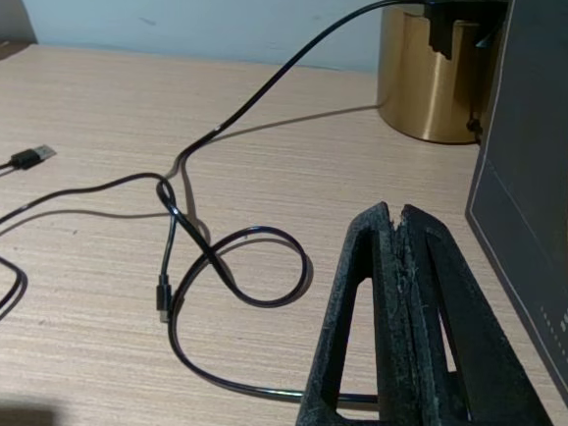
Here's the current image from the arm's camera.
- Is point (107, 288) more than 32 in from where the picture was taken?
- No
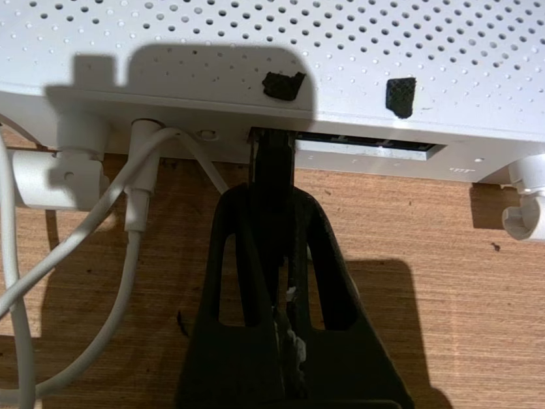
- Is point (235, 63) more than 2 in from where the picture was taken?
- Yes
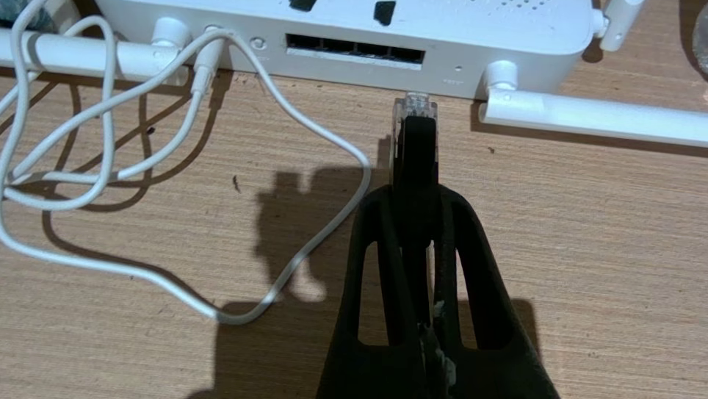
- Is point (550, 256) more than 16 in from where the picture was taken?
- No
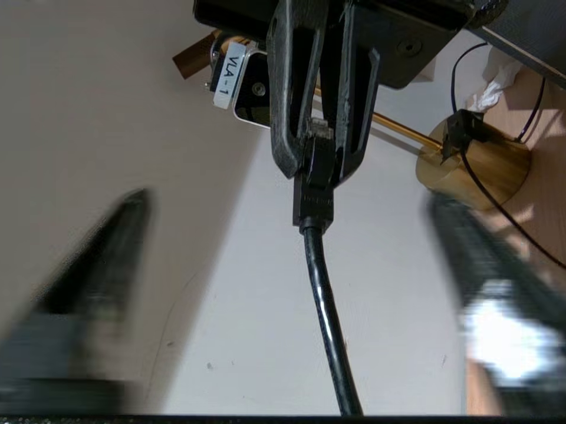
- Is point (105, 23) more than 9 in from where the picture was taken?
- Yes
